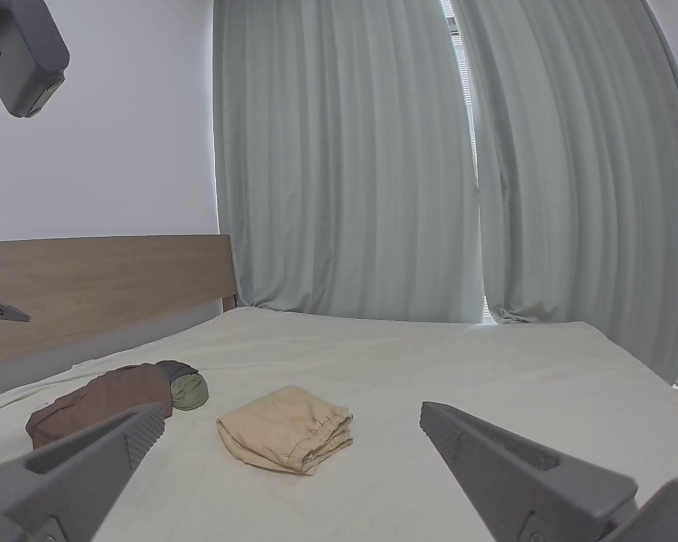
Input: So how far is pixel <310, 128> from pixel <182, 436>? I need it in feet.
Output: ~4.9 feet
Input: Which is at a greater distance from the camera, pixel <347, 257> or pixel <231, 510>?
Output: pixel <347, 257>
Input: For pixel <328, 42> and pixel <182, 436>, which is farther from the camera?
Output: pixel <328, 42>
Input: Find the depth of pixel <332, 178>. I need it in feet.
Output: ~4.8 feet
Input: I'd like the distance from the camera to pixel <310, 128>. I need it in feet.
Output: ~4.6 feet
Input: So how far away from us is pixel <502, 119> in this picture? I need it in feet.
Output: ~3.7 feet
